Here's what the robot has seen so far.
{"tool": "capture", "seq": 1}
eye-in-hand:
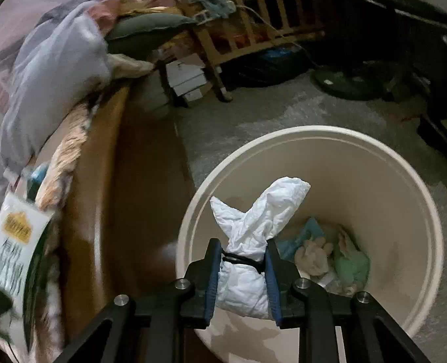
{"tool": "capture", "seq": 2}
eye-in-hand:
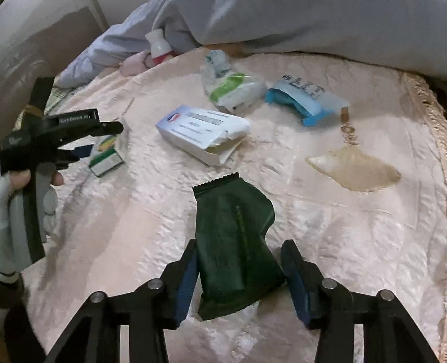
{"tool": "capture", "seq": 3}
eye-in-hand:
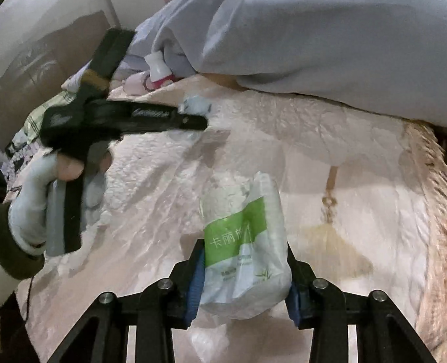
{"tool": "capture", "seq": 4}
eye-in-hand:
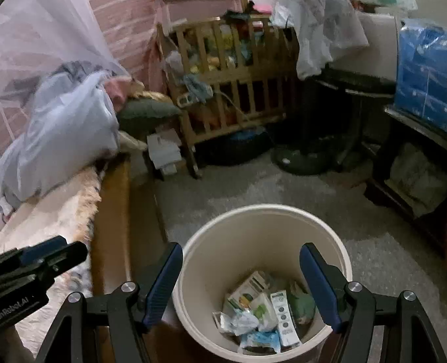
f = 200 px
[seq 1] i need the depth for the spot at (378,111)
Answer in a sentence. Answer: In camera coordinates, the spot at (378,111) has a depth of 61.6 cm.
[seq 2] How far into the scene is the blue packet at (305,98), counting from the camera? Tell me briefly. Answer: The depth of the blue packet at (305,98) is 15.3 cm.
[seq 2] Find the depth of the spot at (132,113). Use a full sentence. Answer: The distance from the camera to the spot at (132,113) comes out to 32.9 cm.
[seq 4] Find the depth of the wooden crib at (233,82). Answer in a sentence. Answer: The estimated depth of the wooden crib at (233,82) from the camera is 92.6 cm.
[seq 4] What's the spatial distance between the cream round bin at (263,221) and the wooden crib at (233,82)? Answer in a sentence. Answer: Measured in 3D, the distance from the cream round bin at (263,221) to the wooden crib at (233,82) is 80.3 cm.
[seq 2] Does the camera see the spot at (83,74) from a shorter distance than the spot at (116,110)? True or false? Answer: False
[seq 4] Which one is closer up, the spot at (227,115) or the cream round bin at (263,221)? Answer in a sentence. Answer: Of the spot at (227,115) and the cream round bin at (263,221), nearest the camera position is the cream round bin at (263,221).
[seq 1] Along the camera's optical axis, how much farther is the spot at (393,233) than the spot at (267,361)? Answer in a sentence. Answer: The additional distance from the camera to the spot at (393,233), beyond the spot at (267,361), is 5.3 cm.
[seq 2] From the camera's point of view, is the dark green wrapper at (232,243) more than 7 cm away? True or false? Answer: True
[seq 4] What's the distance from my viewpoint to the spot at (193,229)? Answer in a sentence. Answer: From where the picture was taken, the spot at (193,229) is about 83.4 cm away.
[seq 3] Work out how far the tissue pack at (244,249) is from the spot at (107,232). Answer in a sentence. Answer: Going straight from the tissue pack at (244,249) to the spot at (107,232) covers 19.6 cm.
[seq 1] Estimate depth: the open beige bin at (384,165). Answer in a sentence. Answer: The camera sees the open beige bin at (384,165) at a depth of 16.6 cm.
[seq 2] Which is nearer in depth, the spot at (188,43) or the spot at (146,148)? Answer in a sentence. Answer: Between the spot at (188,43) and the spot at (146,148), the lens is nearest to the spot at (146,148).
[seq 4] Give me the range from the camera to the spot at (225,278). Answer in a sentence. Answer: The estimated depth of the spot at (225,278) from the camera is 40.4 cm.
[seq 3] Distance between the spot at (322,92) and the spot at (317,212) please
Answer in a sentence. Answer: From the spot at (322,92) to the spot at (317,212) it is 11.2 cm.
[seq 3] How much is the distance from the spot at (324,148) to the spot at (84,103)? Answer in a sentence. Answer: From the spot at (324,148) to the spot at (84,103) it is 20.1 cm.
